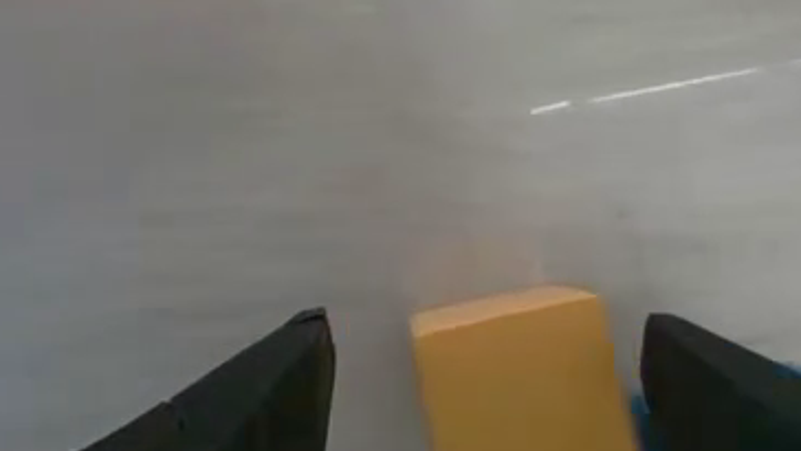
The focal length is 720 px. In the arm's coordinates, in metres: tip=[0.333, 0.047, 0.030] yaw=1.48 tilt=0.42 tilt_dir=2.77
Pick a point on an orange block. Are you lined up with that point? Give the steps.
Orange block: pixel (516, 353)
Spot straight below the gripper: (493, 342)
Gap right in the image ≈ 0.003 m
Gap up in the image ≈ -0.002 m
Image right, in the arm's axes = (cos(yaw), sin(yaw)) = (cos(1.48), sin(1.48)) = (0.091, 0.996)
Image up, in the arm's axes = (-sin(yaw), cos(yaw)) = (-0.996, 0.091)
Move = gap right · image right + gap up · image up = 0.003 · (0.091, 0.996) + (-0.002) · (-0.996, 0.091) = (0.002, 0.003) m
Target = tip + move = (0.333, 0.047) + (0.002, 0.003) = (0.335, 0.050) m
Length of the move = √(0.002² + 0.003²) = 0.004 m
Lined up (within 0.02 m)? 0.004 < 0.02, so yes
